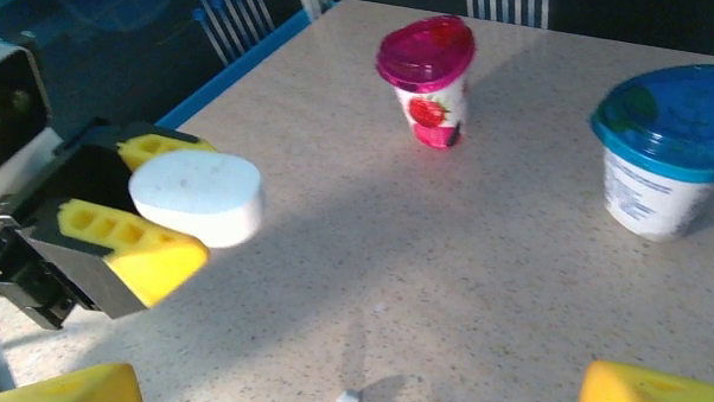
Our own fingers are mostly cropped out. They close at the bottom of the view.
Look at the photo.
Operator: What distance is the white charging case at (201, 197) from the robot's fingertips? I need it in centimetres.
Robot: Measured at the fingertips, my distance to the white charging case at (201, 197) is 12.9 centimetres.
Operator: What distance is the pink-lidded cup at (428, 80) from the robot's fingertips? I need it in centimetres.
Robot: Measured at the fingertips, my distance to the pink-lidded cup at (428, 80) is 36.8 centimetres.
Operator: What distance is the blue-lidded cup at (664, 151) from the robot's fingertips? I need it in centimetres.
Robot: Measured at the fingertips, my distance to the blue-lidded cup at (664, 151) is 29.5 centimetres.
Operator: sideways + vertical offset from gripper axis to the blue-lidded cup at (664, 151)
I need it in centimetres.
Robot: Aligning the claw with the blue-lidded cup at (664, 151) in the tool frame takes 19.9 centimetres right and 2.2 centimetres down.
